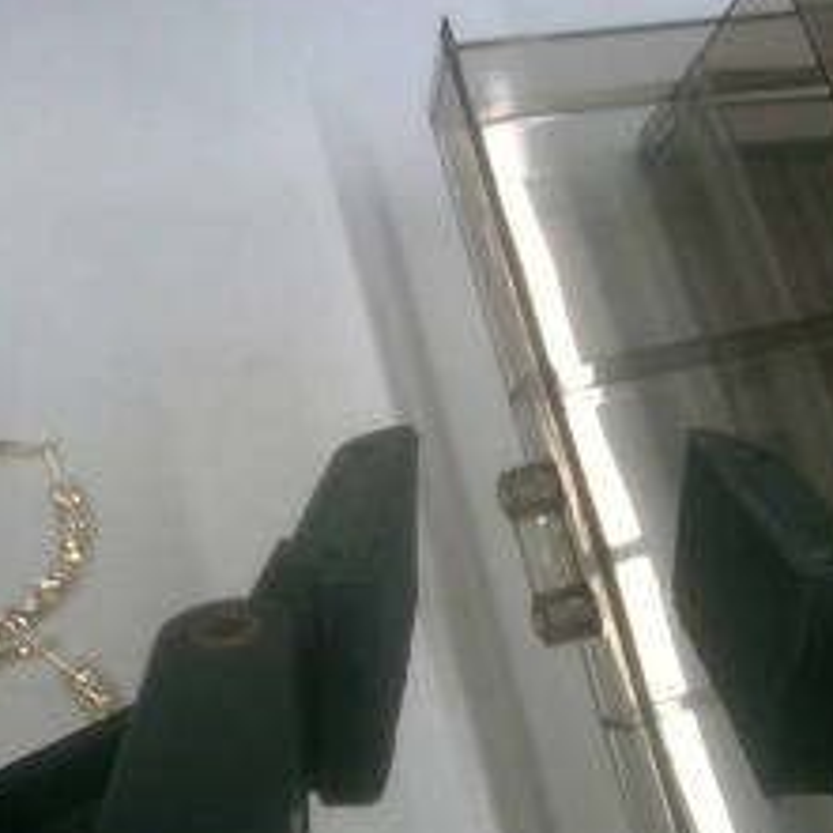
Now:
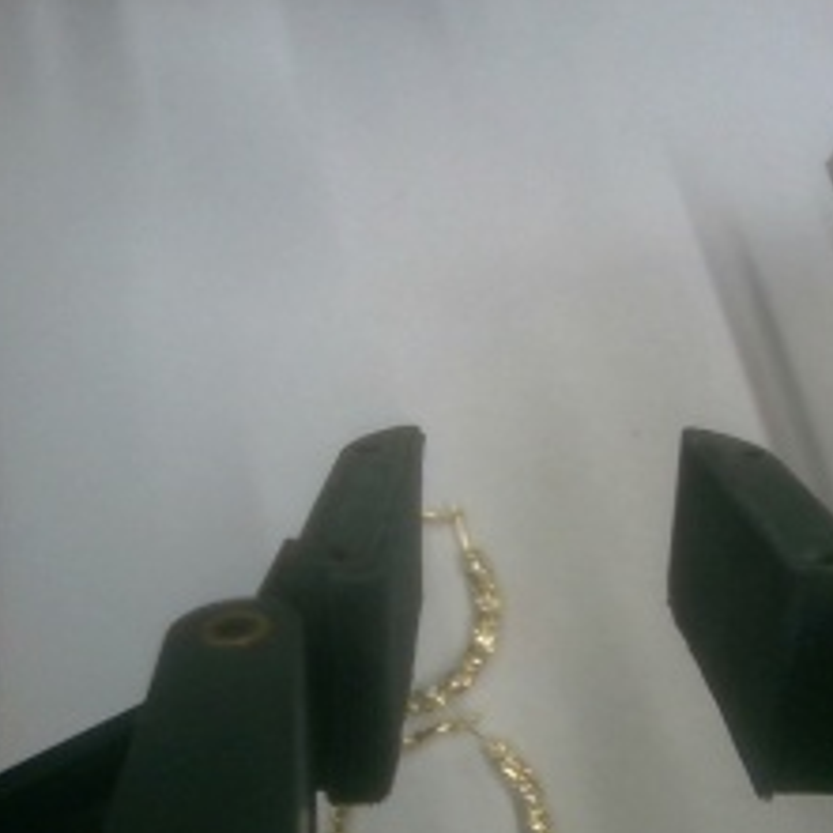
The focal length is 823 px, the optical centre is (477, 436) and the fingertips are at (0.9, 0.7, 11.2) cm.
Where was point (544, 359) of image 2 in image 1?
[159, 296]
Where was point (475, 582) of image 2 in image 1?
[62, 511]
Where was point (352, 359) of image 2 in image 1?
out of view
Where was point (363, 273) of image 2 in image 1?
out of view
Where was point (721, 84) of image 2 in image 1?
[370, 26]
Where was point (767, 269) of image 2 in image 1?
[400, 209]
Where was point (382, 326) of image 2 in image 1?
out of view
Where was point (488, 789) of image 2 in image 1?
[61, 708]
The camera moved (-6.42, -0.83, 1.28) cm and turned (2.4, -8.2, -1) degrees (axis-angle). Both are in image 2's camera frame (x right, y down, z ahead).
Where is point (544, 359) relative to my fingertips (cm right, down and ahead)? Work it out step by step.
In image 1: (159, 296)
Lens distortion: small
Without the rotation = (159, 296) rotated by (-2.4, 8.2, 1) degrees = (292, 332)
Parallax in x = 292 − 544 = -252 px
Pixels from centre = 292 − 477 = -185 px
Depth = (focal length × move right − pixels from centre × move ahead) ÷ parallax = (823 × (-6.42) − (-185) × 1.28) ÷ (-252) = (-5283.66 − (-236.8)) ÷ (-252) = -5046.86 ÷ (-252) = 20.0 cm
Right of the camera = (x − centre x) × depth ÷ focal length = (544 − 477) × 20.0 ÷ 823 = 1.6 cm
Down from the camera = (y − centre y) × depth ÷ focal length = (359 − 436) × 20.0 ÷ 823 = -1.9 cm
Offset = (right, down, depth) − fingertips = (1.6, -1.9, 20.0) − (0.9, 0.7, 11.2) = (0.7, -2.6, 8.8) cm
Between the fingers? no
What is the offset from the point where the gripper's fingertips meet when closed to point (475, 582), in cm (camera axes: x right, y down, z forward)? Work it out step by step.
In image 1: (62, 511)
Lens distortion: small
Without the rotation = (62, 511) rotated by (-2.4, 8.2, 1) degrees = (198, 535)
Parallax in x = 198 − 475 = -277 px
Pixels from centre = 198 − 477 = -279 px
Depth = (focal length × move right − pixels from centre × move ahead) ÷ parallax = (823 × (-6.42) − (-279) × 1.28) ÷ (-277) = (-5283.66 − (-357.12)) ÷ (-277) = -4926.54 ÷ (-277) = 17.8 cm
Right of the camera = (x − centre x) × depth ÷ focal length = (475 − 477) × 17.8 ÷ 823 = 0.0 cm
Down from the camera = (y − centre y) × depth ÷ focal length = (582 − 436) × 17.8 ÷ 823 = 3.2 cm
Offset = (right, down, depth) − fingertips = (0.0, 3.2, 17.8) − (0.9, 0.7, 11.2) = (-0.9, 2.5, 6.6) cm
Between the fingers? no
